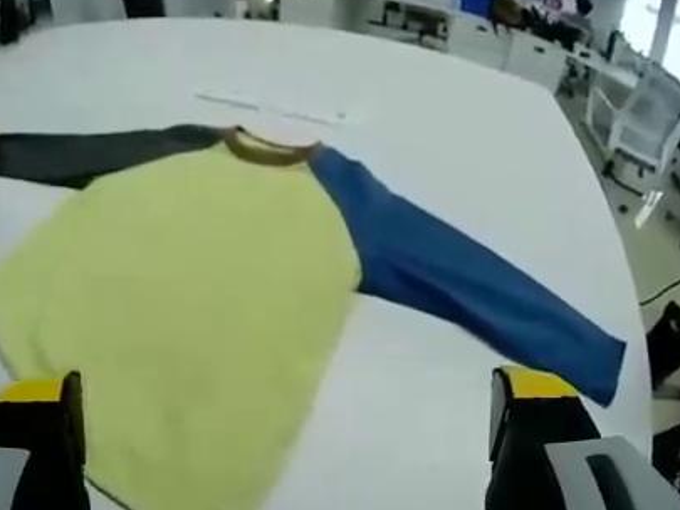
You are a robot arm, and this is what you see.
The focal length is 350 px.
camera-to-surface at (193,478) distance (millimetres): 184
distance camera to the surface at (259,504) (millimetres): 182
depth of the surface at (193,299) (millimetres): 280
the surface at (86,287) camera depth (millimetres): 264
